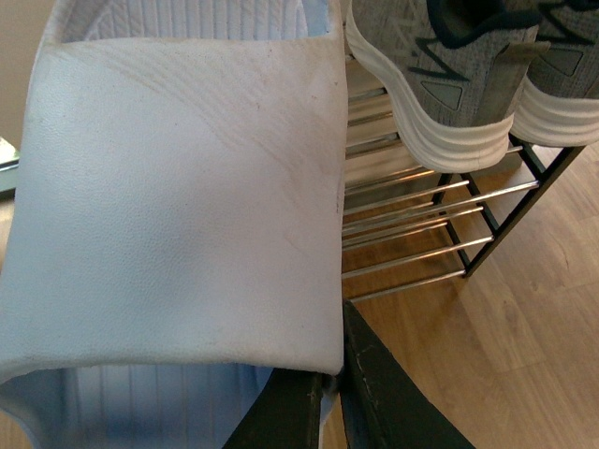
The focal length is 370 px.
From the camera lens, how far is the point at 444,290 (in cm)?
68.6

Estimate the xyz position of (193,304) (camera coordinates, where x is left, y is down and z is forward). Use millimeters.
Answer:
(19, 13, 66)

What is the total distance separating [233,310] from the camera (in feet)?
0.217

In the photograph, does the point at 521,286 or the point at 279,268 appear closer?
the point at 279,268

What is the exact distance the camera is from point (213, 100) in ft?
0.256

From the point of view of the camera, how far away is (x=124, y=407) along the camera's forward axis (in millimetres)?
108

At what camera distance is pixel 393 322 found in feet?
2.189

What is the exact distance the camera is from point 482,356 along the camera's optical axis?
0.624 metres

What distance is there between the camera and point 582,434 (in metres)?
0.555

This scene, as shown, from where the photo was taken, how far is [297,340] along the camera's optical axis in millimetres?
68

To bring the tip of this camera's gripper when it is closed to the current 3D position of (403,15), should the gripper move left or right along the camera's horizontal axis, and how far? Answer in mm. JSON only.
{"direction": "right", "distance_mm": 58}

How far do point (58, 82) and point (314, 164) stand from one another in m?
0.057

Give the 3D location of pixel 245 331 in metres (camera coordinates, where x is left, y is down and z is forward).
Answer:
(0.009, 0.018, 0.065)

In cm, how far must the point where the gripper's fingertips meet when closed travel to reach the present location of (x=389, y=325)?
60.4

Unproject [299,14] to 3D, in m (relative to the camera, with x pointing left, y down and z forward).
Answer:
(0.000, -0.060, 0.103)

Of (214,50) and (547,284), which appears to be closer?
(214,50)

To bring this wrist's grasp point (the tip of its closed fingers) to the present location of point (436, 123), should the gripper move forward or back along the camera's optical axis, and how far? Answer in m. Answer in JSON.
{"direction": "forward", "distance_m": 0.139}

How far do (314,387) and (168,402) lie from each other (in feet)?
0.216

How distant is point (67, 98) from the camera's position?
77 millimetres

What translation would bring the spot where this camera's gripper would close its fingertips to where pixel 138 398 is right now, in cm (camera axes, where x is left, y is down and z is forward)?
(5.5, 2.8, 0.9)

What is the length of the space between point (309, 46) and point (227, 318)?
0.212ft

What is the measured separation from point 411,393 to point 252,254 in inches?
1.49

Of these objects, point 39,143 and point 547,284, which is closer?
point 39,143

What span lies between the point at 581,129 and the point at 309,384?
263 mm

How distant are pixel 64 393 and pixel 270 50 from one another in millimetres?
103
